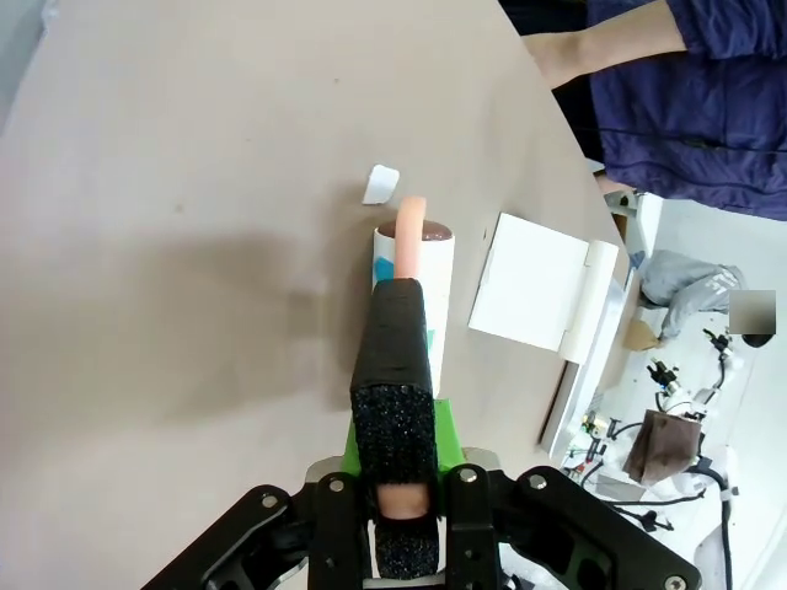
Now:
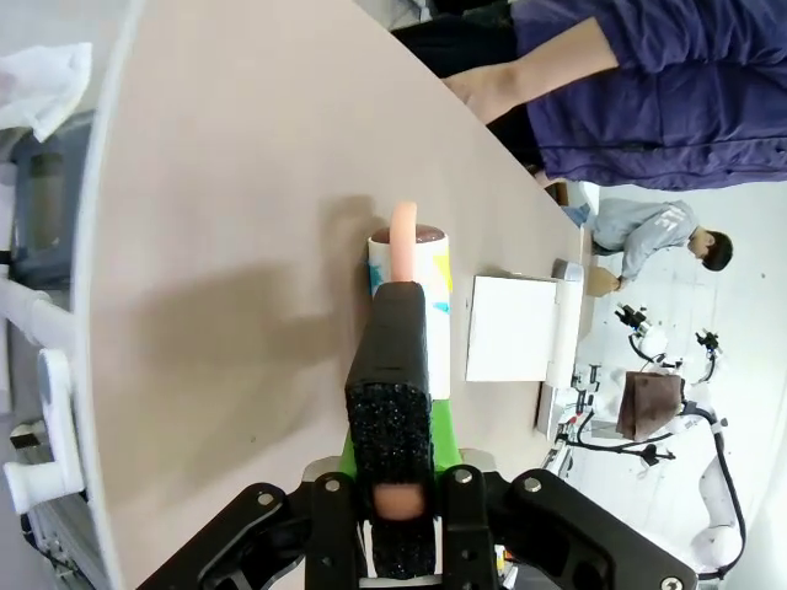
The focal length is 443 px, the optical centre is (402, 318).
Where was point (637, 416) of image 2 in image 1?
[648, 458]
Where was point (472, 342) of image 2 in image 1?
[483, 284]
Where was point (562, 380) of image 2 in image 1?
[578, 354]
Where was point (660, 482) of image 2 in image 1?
hidden
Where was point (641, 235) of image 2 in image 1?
[689, 294]
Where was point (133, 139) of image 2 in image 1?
out of view
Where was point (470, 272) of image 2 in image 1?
[494, 201]
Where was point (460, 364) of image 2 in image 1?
[464, 304]
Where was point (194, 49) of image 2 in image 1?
out of view
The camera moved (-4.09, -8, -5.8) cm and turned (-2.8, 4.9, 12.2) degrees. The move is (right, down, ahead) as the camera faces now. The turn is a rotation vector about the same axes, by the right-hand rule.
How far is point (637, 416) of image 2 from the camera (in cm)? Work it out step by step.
Same point in image 1: (648, 458)
Lens distortion: too large to triangulate
Estimated depth ≈ 85.1 cm
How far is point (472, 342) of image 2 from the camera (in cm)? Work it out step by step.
Same point in image 1: (483, 284)
Lens distortion: small
With the camera's turn undone = (483, 284) rotated by (2.8, -4.9, -12.2) degrees = (434, 250)
Disparity in y = 250 − 342 = -92 px
Pixels from centre = 250 − 318 = -68 px
Depth = (focal length × move down − pixels from centre × move ahead) / disparity = (443 × (-8) − (-68) × (-5.8)) / (-92) = (-3544 − 394.4) / (-92) = -3938.4 / (-92) = 42.8 cm
